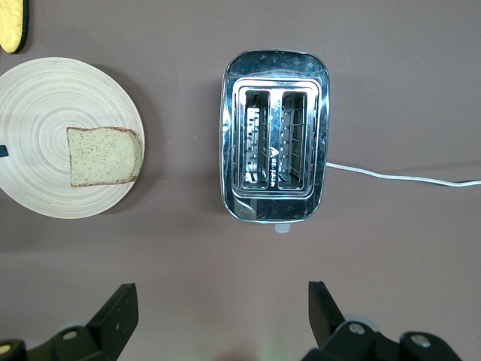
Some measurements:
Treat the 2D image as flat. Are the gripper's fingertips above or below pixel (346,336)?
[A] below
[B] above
[B] above
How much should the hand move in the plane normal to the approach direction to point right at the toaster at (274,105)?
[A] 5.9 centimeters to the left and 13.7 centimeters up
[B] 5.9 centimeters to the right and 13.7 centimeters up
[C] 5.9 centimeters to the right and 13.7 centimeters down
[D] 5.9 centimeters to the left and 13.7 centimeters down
[B] 5.9 centimeters to the right and 13.7 centimeters up
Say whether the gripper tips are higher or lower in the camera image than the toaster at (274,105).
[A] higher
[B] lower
[B] lower
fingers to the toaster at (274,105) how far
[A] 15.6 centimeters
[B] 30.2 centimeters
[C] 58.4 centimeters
[B] 30.2 centimeters
